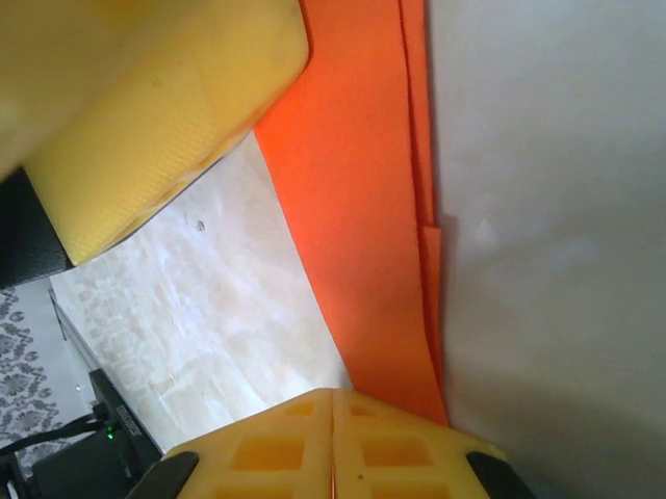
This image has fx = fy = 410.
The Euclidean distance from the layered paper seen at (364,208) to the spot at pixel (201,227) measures 7.1 cm.
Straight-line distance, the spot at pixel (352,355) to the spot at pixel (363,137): 4.4 cm.
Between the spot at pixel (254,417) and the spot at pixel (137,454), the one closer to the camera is the spot at pixel (254,417).
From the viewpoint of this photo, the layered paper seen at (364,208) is 7.0 cm away.
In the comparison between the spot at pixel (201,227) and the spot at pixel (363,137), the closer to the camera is the spot at pixel (363,137).
